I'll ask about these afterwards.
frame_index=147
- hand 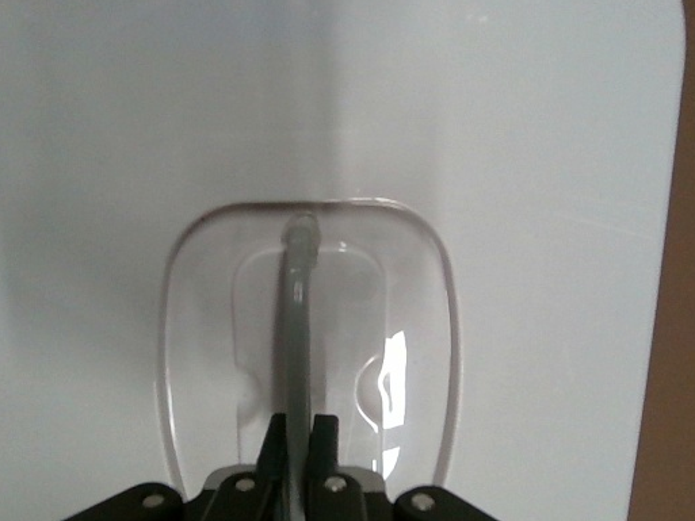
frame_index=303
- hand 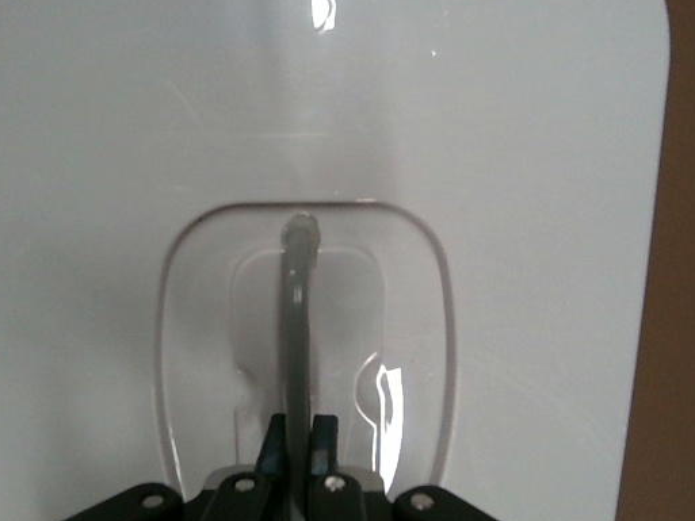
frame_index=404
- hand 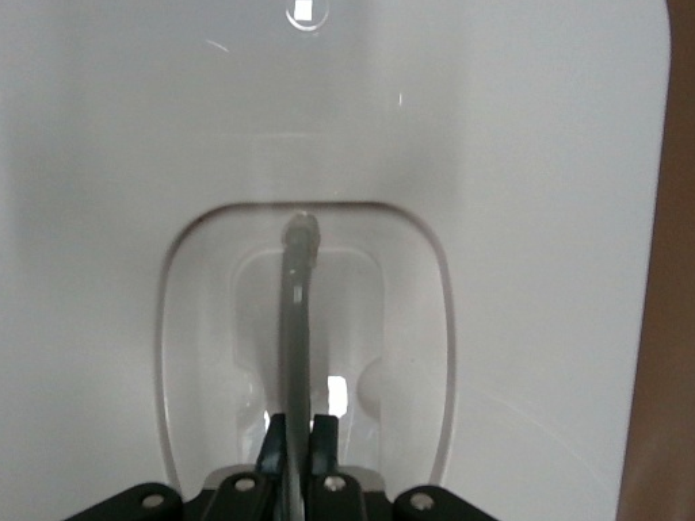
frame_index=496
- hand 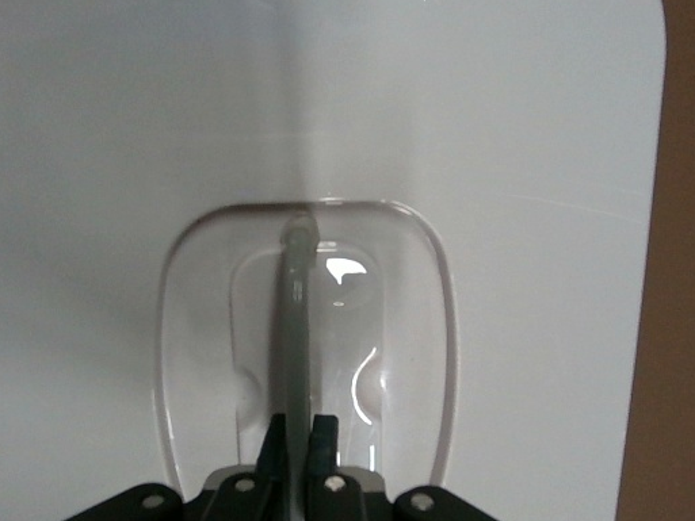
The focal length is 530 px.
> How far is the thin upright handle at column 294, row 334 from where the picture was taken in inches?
7.3 in
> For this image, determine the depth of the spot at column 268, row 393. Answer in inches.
7.9 in
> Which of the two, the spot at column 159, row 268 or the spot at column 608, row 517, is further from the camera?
The spot at column 608, row 517
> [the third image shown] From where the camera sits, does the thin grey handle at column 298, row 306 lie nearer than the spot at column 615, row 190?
Yep
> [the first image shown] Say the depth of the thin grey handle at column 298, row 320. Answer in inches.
6.7 in
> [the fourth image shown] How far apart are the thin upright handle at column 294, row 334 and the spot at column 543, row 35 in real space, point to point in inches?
5.3 in
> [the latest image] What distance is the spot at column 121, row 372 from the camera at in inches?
7.7 in
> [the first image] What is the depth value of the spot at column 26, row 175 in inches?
7.1 in
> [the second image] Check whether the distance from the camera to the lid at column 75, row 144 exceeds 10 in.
Nope
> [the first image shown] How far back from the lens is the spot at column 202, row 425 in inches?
7.4 in
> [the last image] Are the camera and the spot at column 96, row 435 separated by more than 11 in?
Nope
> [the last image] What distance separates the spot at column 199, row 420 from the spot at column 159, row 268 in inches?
2.4 in
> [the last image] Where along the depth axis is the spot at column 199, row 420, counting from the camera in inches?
8.0 in
